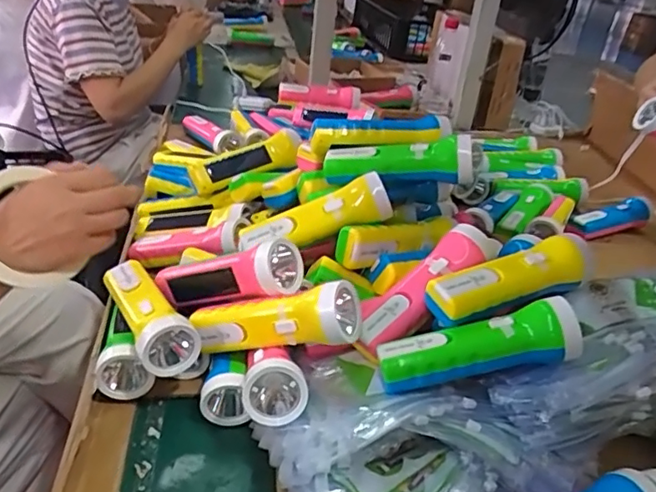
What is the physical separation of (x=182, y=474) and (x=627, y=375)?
0.382 meters

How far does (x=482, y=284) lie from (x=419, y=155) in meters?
0.193

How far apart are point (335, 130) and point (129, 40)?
920mm

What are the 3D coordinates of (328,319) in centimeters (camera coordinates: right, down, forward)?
(0.0, 6.2, 47.8)

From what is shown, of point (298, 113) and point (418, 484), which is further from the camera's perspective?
point (298, 113)

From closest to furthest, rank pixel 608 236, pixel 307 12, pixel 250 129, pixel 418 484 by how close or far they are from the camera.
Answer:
pixel 418 484 < pixel 608 236 < pixel 250 129 < pixel 307 12

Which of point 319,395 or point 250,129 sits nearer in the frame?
point 319,395

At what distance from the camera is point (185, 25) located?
1.293m

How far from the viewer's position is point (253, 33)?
2005 mm

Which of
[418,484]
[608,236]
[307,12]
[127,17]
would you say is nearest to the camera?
[418,484]

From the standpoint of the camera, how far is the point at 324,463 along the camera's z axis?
1.423ft

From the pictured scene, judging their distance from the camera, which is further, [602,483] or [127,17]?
[127,17]

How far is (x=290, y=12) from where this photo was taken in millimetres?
2757

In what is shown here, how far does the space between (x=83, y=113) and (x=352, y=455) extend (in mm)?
1113

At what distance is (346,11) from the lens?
2565 mm

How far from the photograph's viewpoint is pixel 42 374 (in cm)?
82.0

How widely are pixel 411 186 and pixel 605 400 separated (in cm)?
29.5

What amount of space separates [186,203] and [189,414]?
12.63 inches

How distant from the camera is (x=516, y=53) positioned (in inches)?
51.43

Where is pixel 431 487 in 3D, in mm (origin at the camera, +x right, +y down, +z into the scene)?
(81, 188, 443)

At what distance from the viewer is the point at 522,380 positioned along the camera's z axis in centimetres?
47.0

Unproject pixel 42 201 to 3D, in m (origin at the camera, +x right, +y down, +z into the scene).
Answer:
(-0.243, -0.038, 0.485)

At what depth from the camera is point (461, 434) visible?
45.5 cm
